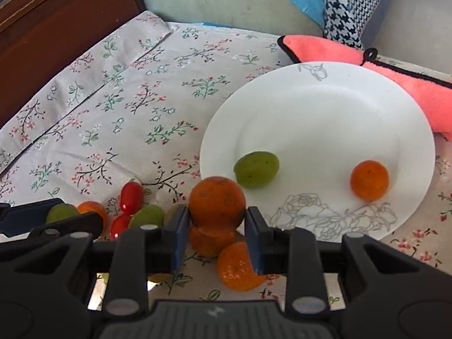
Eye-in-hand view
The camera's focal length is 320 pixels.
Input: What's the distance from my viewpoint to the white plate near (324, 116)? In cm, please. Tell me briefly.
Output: The distance between the lens and the white plate near (324, 116) is 28.2 centimetres.
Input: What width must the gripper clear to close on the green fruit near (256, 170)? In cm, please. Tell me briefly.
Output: To grasp the green fruit near (256, 170), the gripper must open about 3.5 centimetres.
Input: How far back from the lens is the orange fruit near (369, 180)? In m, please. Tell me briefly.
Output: The orange fruit near (369, 180) lies at roughly 0.204 metres from the camera.
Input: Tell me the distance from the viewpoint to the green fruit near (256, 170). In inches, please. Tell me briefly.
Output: The estimated depth of the green fruit near (256, 170) from the camera is 9.4 inches.
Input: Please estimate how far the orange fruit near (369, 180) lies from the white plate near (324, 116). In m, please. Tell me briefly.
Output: Between the orange fruit near (369, 180) and the white plate near (324, 116), the distance is 0.093 metres.
